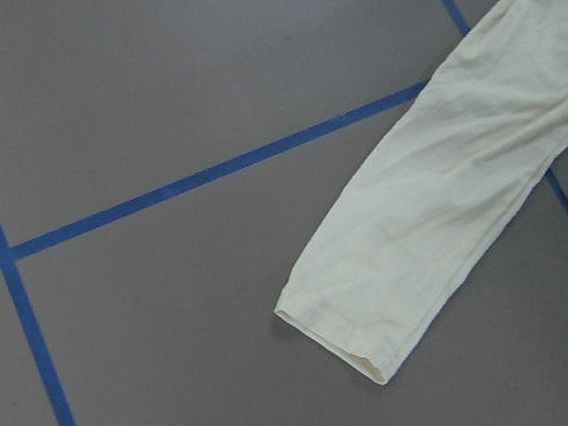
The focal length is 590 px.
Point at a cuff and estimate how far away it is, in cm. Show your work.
Position in the image: (334, 331)
Edge pixels: (281, 295), (395, 371)
Span in pixels = √((395 - 281)² + (371 - 295)²) = 137 px
Physical span ≈ 9.4 cm
Distance = focal length · physical span / span in pixels = 590 · 9.4 / 137 = 40.5 cm
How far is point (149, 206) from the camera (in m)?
0.42
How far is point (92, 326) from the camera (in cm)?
39.9
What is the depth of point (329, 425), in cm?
39.9
